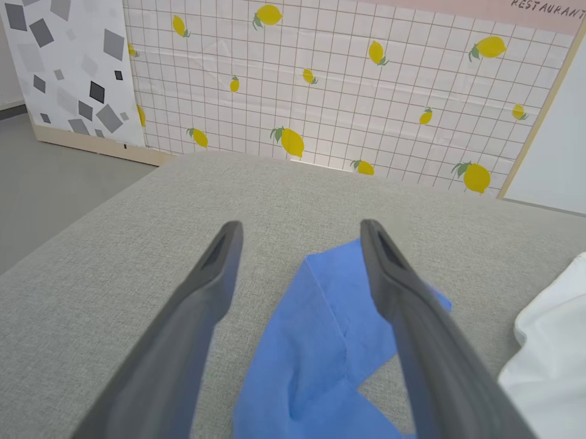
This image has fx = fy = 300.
depth of the panel at [326, 91]	0.875 metres
distance camera to the point at [293, 267]	0.272 metres
the point at [417, 189] camera distance	0.429 metres
the point at [99, 132] observed depth	1.120 metres
the point at [256, 239] camera distance	0.300 metres
